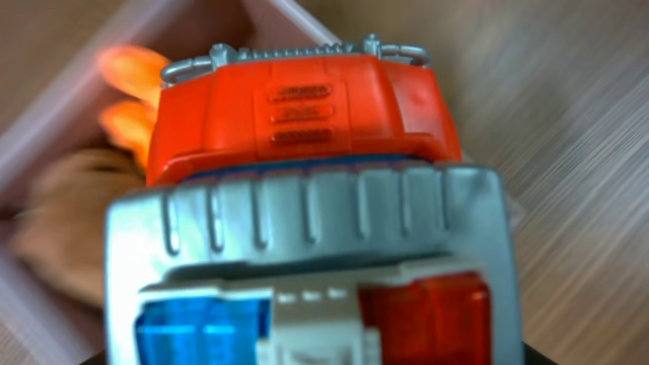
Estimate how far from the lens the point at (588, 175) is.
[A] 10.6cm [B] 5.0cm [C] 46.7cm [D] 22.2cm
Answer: D
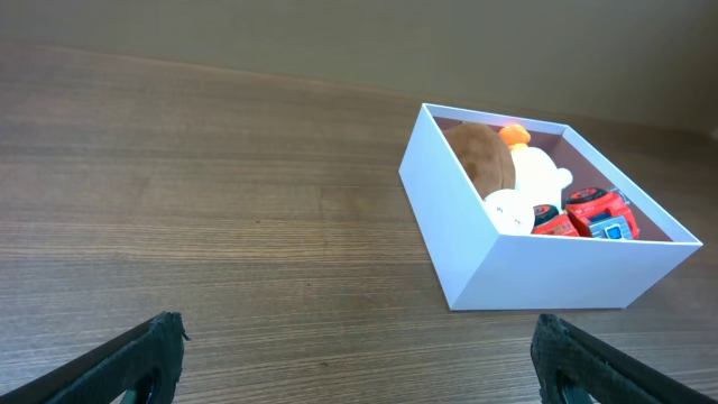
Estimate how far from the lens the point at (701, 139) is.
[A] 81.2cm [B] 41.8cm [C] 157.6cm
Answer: A
